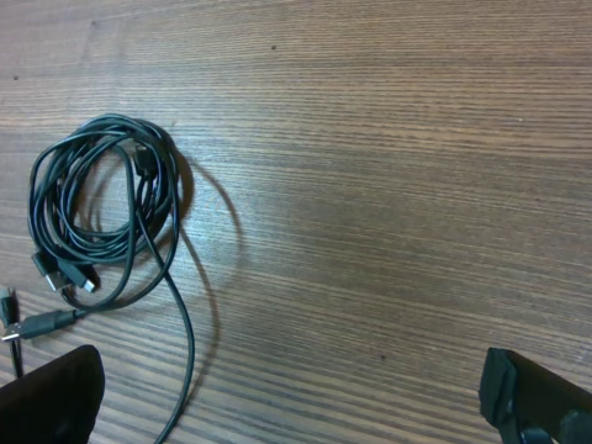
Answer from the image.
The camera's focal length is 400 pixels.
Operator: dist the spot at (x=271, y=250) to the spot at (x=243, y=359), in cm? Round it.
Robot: Around 6 cm, point to point.
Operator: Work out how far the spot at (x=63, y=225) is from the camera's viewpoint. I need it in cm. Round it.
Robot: Around 27 cm.
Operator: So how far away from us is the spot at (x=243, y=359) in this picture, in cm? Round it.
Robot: That's 22 cm.
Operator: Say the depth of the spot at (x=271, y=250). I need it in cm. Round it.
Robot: The depth is 23 cm.
